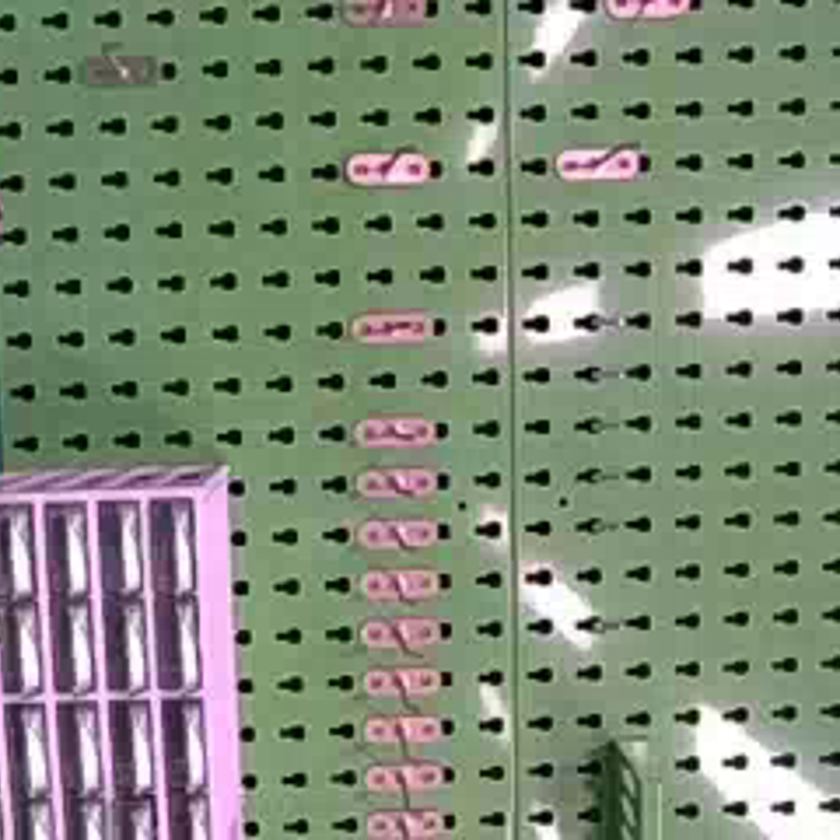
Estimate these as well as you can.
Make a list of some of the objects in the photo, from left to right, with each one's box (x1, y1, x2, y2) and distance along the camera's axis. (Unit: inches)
1. pink pegboard hook: [346, 150, 434, 189], 28.2 in
2. pink pegboard hook: [354, 312, 434, 343], 28.7 in
3. pink pegboard hook: [357, 518, 441, 550], 29.2 in
4. pink pegboard hook: [357, 469, 438, 500], 29.1 in
5. pink pegboard hook: [357, 416, 438, 448], 28.9 in
6. pink pegboard hook: [360, 570, 441, 602], 29.3 in
7. pink pegboard hook: [360, 620, 444, 654], 29.5 in
8. pink pegboard hook: [364, 718, 444, 746], 29.8 in
9. pink pegboard hook: [364, 668, 444, 700], 29.6 in
10. pink pegboard hook: [368, 763, 448, 794], 29.9 in
11. pink pegboard hook: [556, 144, 644, 182], 28.3 in

